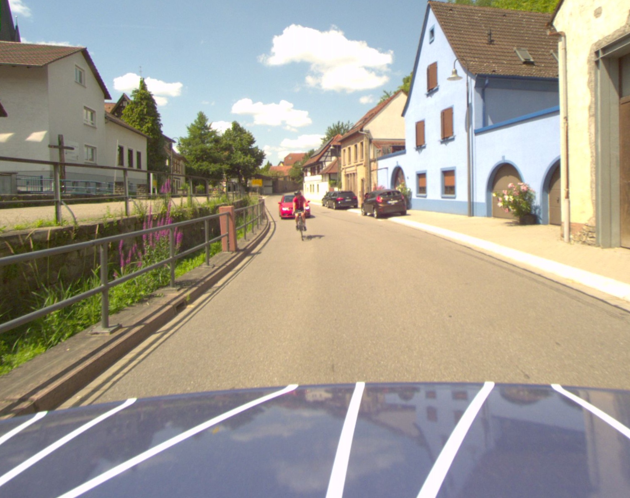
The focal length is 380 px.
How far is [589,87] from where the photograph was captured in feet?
23.4

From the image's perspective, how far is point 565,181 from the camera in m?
8.15

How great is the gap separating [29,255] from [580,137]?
10013 mm

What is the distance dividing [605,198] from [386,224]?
10344mm

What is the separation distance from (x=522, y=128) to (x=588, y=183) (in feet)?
18.5

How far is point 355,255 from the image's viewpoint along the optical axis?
9.72 meters

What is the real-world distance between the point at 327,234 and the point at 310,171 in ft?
156

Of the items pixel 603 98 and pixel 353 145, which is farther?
pixel 353 145

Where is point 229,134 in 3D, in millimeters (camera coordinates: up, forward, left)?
(23009, 76285, 16582)

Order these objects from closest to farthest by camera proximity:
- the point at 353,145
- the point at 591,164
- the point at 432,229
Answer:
the point at 591,164, the point at 432,229, the point at 353,145

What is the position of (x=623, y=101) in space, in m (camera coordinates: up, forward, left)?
(2.97, 6.75, -6.36)

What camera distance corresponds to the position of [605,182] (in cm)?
709

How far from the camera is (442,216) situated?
18224 mm

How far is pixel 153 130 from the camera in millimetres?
43401

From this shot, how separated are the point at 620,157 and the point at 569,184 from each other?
1293 mm

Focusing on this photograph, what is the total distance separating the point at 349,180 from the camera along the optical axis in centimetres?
4096

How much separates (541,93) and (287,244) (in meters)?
13.4

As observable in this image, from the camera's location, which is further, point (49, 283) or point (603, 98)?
point (603, 98)

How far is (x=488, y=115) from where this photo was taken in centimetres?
1539

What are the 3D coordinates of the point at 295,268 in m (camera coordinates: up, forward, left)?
(-0.39, 8.62, 0.34)

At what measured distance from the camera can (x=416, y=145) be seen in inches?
871

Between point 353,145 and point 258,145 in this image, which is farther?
point 258,145

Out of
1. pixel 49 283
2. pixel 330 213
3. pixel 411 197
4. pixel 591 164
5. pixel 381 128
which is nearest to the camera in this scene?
pixel 49 283
